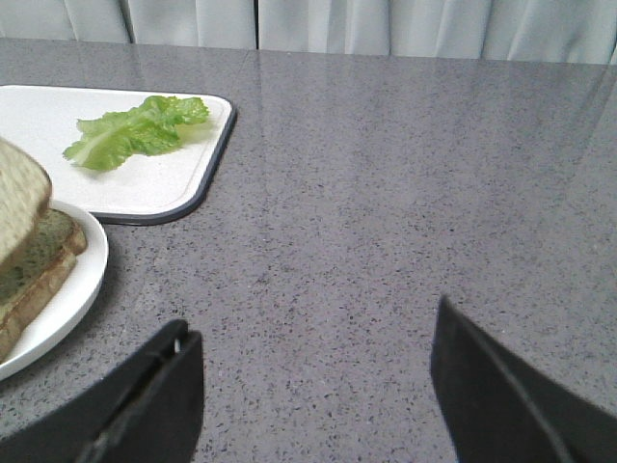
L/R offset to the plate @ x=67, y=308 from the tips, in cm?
For the plate @ x=67, y=308: 16.2 centimetres to the left.

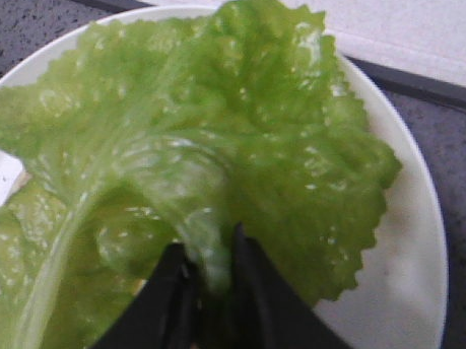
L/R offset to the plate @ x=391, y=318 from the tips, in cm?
For the plate @ x=391, y=318: 5.3 centimetres to the right.

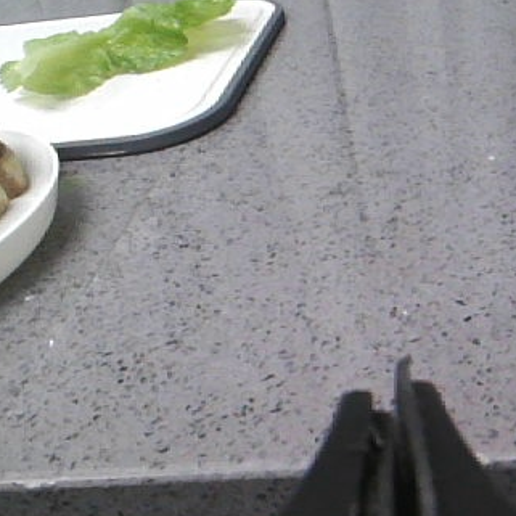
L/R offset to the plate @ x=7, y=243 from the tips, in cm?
For the plate @ x=7, y=243: 13.5 centimetres to the left.

